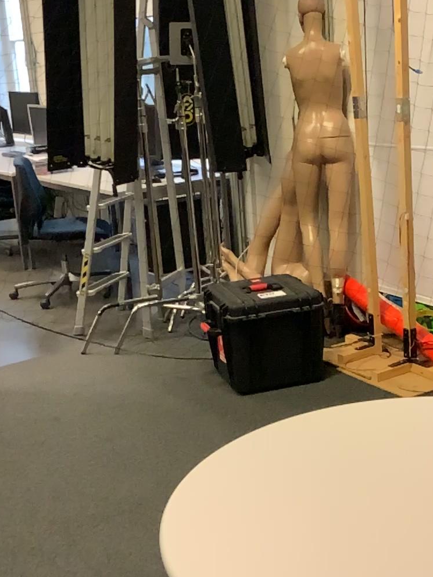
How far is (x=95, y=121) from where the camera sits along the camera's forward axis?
15.8ft

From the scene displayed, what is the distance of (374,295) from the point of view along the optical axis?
4550 mm

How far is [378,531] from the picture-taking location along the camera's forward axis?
1501mm

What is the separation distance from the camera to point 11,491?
3.36 m

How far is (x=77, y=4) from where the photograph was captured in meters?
4.61

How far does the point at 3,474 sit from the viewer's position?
11.5 ft

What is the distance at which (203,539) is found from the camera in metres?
1.53

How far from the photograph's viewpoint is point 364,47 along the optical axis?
401cm
